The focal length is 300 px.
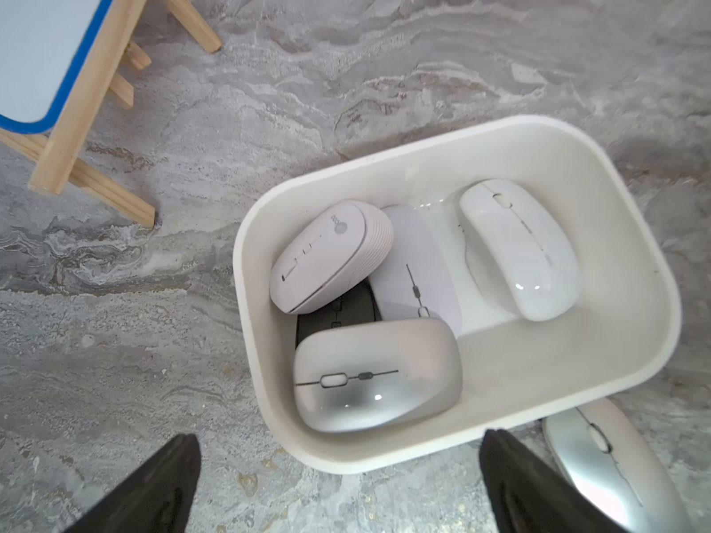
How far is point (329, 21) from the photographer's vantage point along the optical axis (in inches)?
12.01

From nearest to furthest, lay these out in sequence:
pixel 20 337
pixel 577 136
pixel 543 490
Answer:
pixel 543 490
pixel 577 136
pixel 20 337

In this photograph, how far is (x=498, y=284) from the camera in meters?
0.223

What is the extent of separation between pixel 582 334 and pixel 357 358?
0.164m

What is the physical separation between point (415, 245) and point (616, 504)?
0.618ft

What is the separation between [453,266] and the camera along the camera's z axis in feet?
0.789

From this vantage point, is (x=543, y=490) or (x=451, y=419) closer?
(x=543, y=490)

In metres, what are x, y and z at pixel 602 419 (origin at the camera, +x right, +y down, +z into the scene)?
(0.160, 0.094, 0.201)

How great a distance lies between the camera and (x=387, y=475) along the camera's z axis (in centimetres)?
20.6

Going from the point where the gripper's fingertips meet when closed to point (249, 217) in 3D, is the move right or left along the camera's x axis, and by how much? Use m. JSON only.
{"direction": "left", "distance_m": 0.062}

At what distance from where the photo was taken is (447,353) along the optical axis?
18.8 centimetres

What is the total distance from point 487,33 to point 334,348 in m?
0.318

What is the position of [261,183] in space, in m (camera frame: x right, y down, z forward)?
(-0.084, -0.068, 0.261)

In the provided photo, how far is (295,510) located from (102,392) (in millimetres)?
167

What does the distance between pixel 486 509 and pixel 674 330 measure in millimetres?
150

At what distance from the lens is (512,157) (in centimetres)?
21.9

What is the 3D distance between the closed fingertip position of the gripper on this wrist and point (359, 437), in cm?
8.3

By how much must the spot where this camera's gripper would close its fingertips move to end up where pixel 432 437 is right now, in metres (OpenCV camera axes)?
(0.045, 0.031, 0.062)

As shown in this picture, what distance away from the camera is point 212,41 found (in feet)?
0.930

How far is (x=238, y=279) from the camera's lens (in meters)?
0.174

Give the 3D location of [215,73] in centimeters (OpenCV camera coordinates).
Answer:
(-13.8, -17.7, 29.0)

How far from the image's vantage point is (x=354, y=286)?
0.217 m

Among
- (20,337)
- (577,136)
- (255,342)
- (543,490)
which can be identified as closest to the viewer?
(543,490)

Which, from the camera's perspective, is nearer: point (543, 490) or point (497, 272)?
point (543, 490)

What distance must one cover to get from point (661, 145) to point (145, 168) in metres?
0.452

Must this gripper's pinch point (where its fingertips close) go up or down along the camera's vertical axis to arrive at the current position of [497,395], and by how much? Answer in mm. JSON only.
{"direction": "down", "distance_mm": 24}
